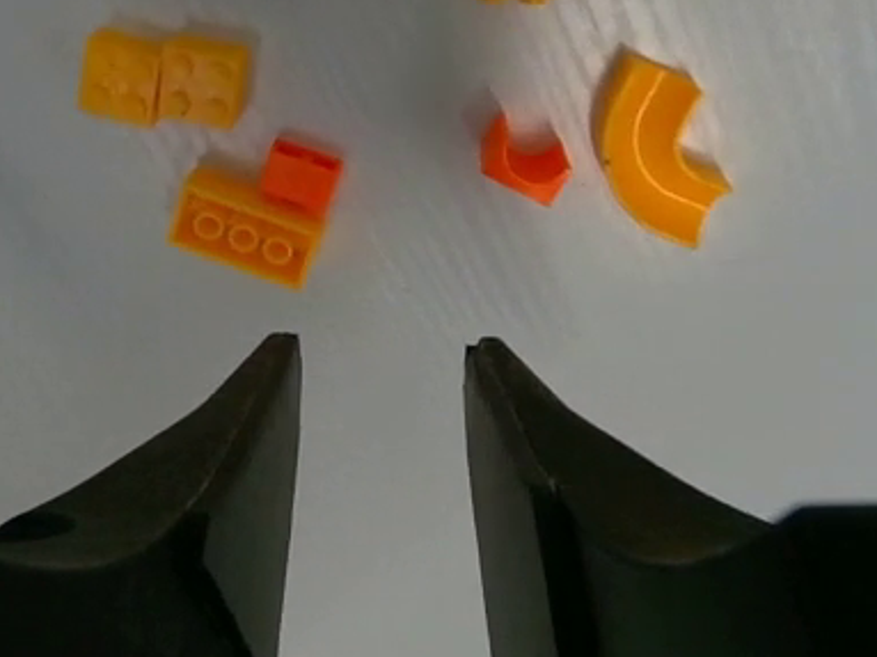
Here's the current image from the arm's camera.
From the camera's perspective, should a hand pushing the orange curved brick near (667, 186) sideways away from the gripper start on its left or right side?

left

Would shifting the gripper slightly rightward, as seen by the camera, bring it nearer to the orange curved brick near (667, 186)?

yes

